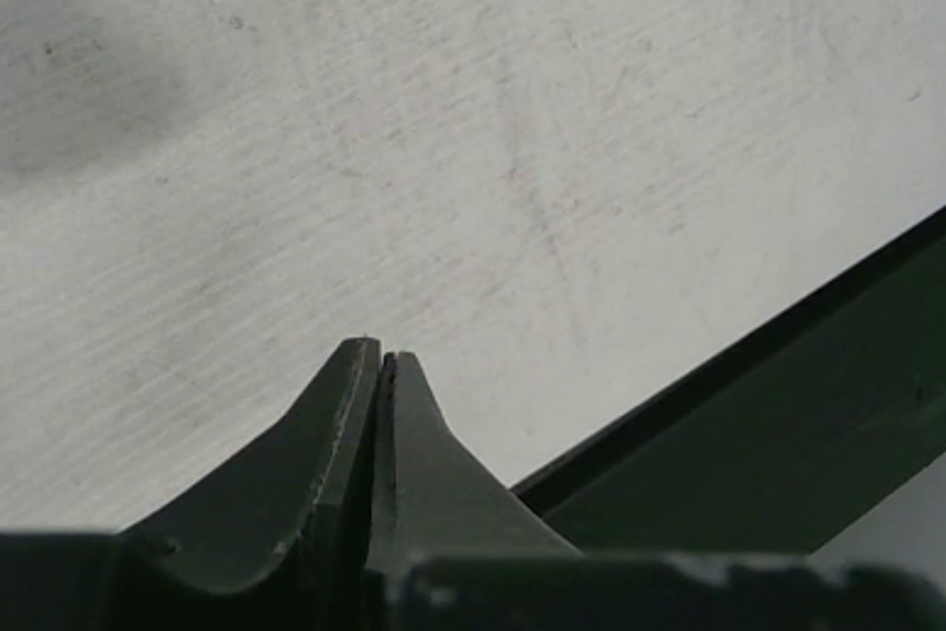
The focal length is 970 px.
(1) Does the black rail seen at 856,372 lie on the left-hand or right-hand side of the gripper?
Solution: right
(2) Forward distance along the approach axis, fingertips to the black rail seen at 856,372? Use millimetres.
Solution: 124
